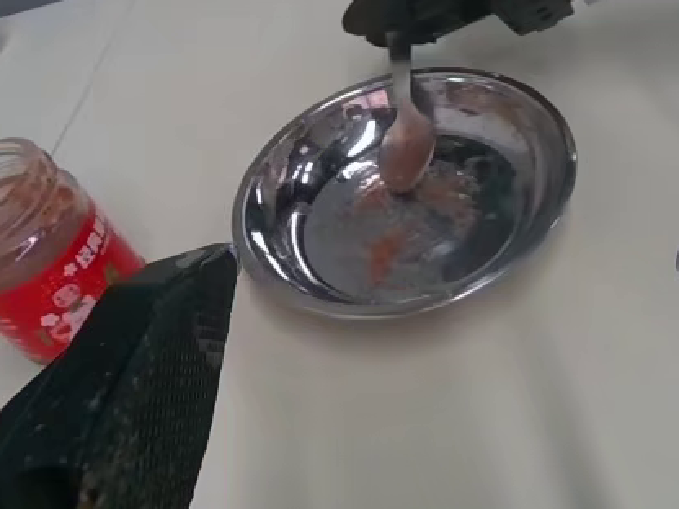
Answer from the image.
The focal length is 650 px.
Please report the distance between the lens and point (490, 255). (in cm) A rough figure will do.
25 cm.
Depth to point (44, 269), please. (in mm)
245 mm.
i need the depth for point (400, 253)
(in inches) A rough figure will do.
10 in.
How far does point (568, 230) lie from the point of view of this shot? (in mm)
252 mm.
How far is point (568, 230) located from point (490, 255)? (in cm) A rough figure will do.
4 cm.
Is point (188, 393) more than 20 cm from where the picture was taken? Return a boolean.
False
